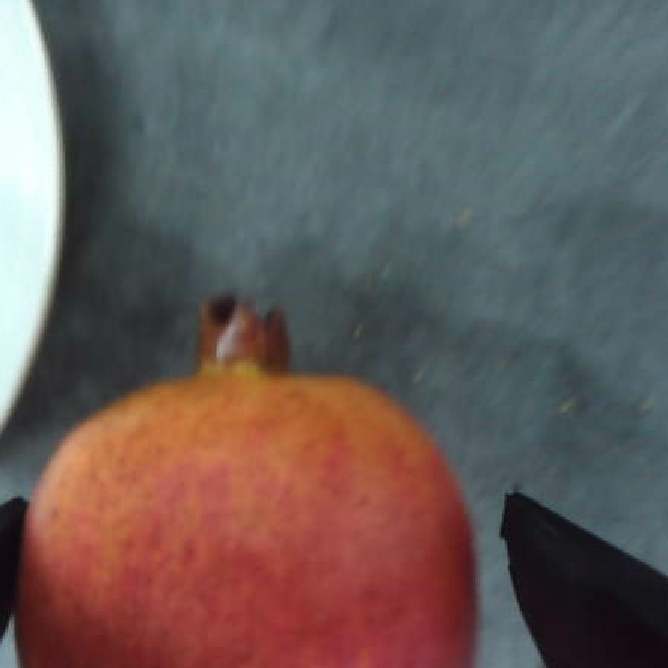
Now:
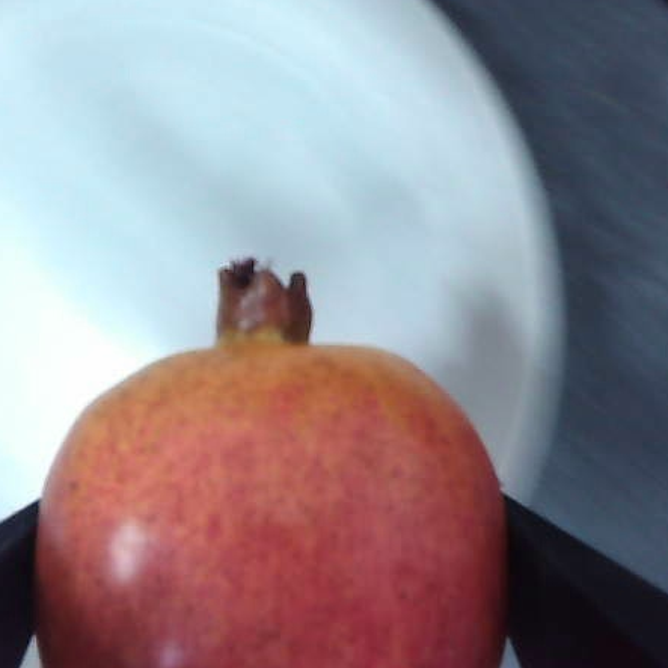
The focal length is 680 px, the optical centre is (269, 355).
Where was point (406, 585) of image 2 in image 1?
moved
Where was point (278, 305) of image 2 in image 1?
moved
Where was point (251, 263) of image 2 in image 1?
moved
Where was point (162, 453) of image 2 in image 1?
moved
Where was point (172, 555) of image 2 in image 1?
moved
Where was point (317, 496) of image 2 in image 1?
moved
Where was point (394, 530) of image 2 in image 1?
moved
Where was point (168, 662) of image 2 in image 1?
moved
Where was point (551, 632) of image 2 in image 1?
on the gripper
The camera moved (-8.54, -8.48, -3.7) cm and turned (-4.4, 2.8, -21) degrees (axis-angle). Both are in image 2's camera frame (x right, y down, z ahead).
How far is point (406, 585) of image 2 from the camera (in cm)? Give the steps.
In image 1: it moved, so can't triangulate
Depth ≈ 8.8 cm
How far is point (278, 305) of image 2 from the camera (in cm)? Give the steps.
In image 1: it moved, so can't triangulate
Depth ≈ 10.6 cm
